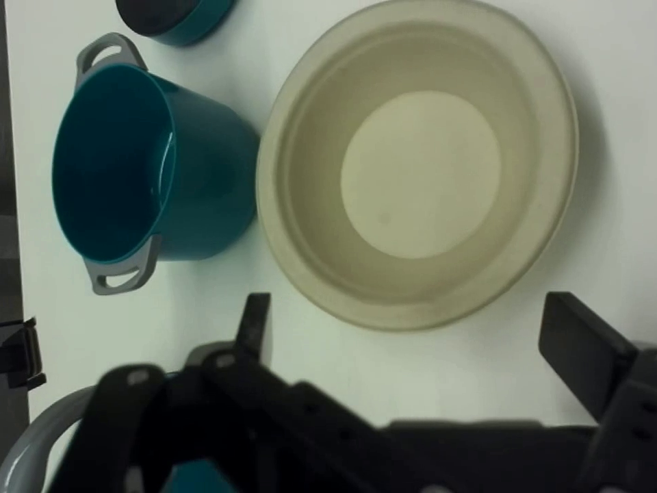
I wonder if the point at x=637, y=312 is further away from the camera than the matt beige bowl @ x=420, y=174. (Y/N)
N
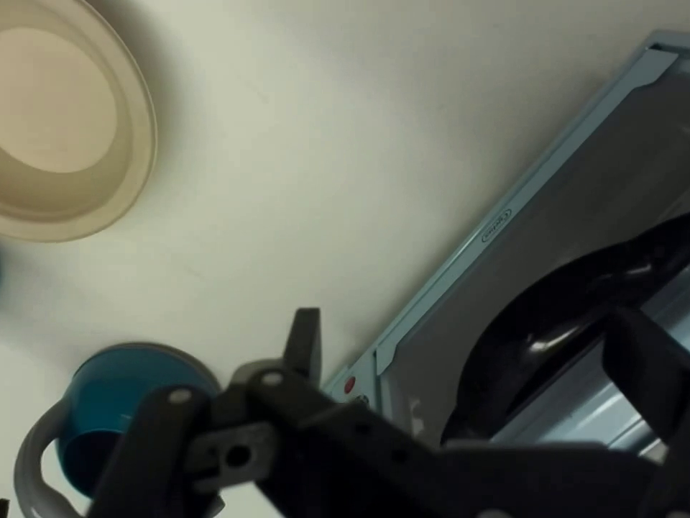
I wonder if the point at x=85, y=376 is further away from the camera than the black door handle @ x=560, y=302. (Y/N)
Y
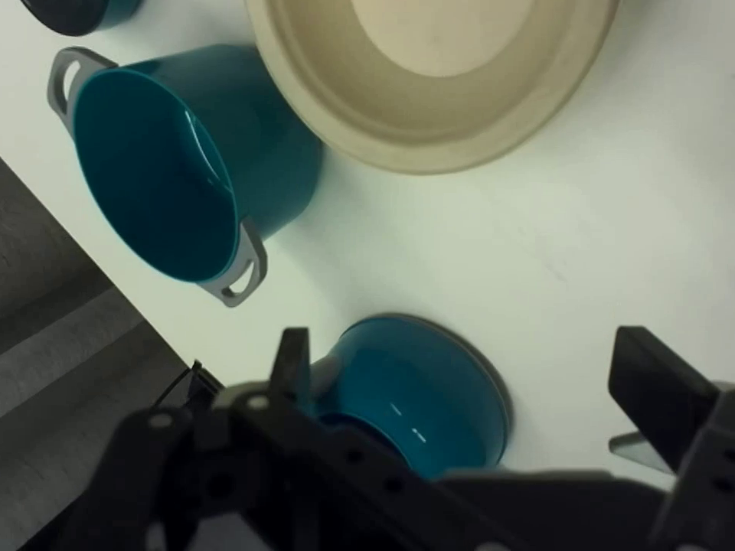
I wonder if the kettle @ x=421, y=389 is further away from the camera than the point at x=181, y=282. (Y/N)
N
